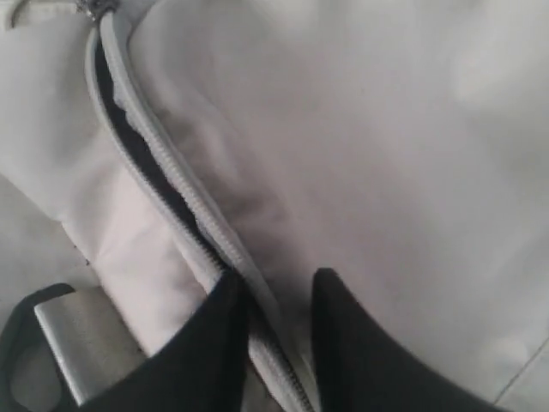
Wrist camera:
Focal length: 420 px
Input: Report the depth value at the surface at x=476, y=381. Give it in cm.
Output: 17.4 centimetres
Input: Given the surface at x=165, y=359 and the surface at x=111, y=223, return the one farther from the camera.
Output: the surface at x=111, y=223
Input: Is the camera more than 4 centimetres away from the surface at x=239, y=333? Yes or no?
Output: yes
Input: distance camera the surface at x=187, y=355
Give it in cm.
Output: 7.5 centimetres
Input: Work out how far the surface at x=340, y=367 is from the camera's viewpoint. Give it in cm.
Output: 7.1 centimetres
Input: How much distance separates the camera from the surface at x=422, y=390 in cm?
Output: 6.4 centimetres
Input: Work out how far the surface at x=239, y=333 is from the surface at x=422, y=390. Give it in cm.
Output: 3.5 centimetres
